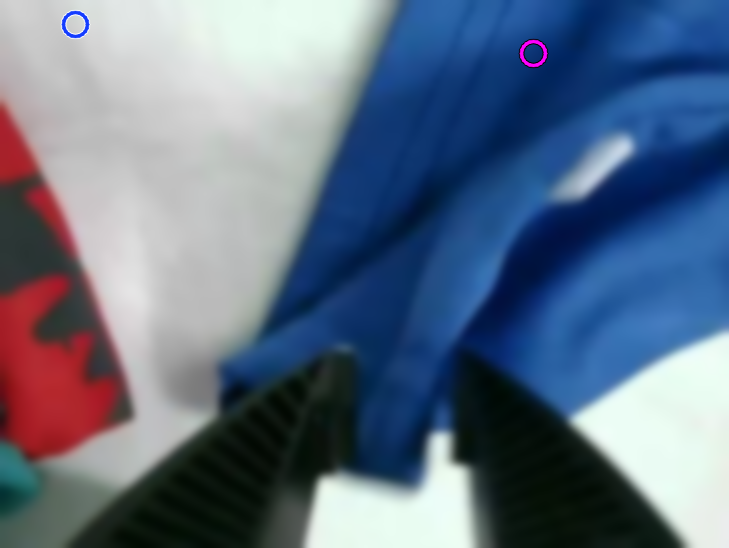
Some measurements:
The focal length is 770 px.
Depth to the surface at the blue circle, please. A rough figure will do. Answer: 0.15 metres
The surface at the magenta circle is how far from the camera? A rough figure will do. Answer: 0.15 metres
